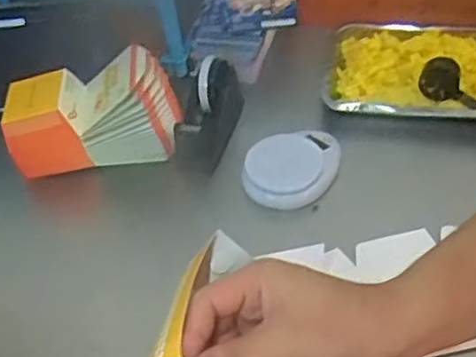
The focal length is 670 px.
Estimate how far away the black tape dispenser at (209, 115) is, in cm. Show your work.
Edges: (221, 58), (198, 172)
Actual span: about 17.1 cm
Span in pixels = sqrt((221 - 198)^2 + (172 - 58)^2) = 116 px
Depth = focal length * actual span / span in pixels = 670 * 17.1 / 116 = 98.8 cm
